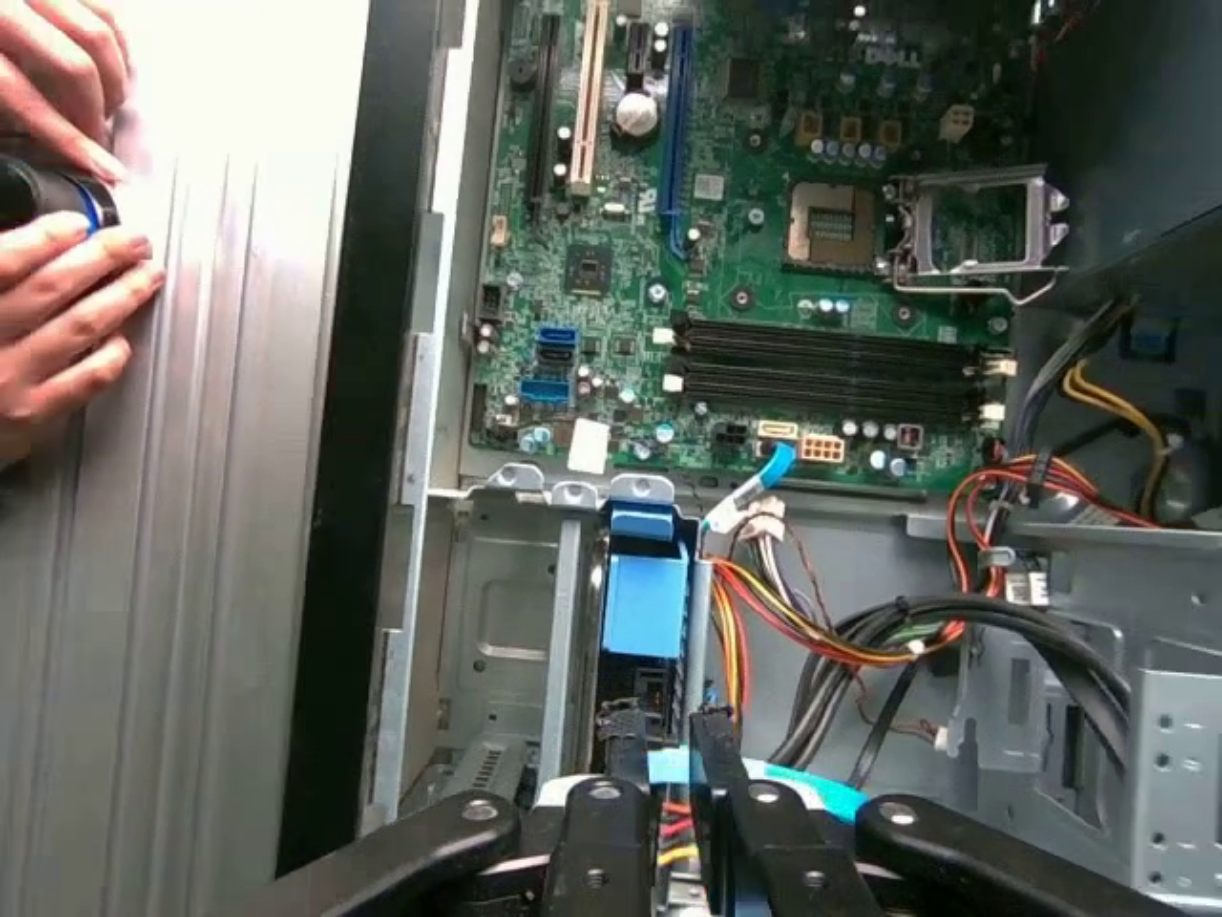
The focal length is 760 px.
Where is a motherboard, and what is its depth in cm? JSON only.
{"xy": [770, 211], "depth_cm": 35.2}
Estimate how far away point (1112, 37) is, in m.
0.305
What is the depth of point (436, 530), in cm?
32.3
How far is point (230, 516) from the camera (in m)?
0.365
